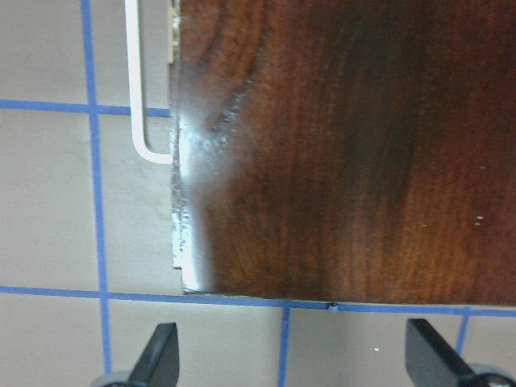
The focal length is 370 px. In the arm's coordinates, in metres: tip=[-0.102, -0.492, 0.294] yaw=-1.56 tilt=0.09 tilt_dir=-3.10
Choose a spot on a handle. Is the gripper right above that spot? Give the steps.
Handle: at (139, 118)
Spot straight below the gripper: (279, 252)
Offset right in the picture ~ -0.100 m
Offset up in the picture ~ 0.090 m
Picture right, in the arm's axes = (cos(yaw), sin(yaw)) = (cos(-1.56), sin(-1.56)) = (0.011, -1.000)
Picture up, in the arm's axes = (-sin(yaw), cos(yaw)) = (1.000, 0.011)
Move = offset right * picture right + offset up * picture up = -0.100 * (0.011, -1.000) + 0.090 * (1.000, 0.011) = (0.089, 0.101) m
Goal = tip + move = (-0.102, -0.492) + (0.089, 0.101) = (-0.013, -0.391) m
Length of the move = sqrt(0.089**2 + 0.101**2) = 0.135 m
Lined up (within 0.02 m)? 0.135 >= 0.02, so no
